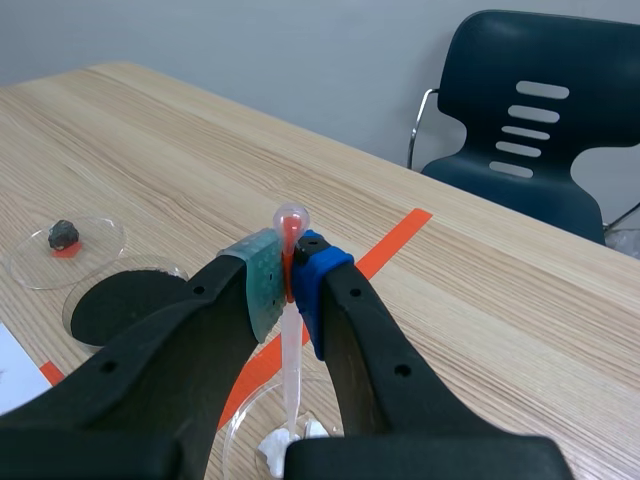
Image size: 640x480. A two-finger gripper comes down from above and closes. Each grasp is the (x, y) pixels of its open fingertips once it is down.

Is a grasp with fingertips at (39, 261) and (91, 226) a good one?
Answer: Yes

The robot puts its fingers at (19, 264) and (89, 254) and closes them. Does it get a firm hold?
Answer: No

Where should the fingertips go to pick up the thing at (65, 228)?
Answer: [[37, 253], [92, 232]]

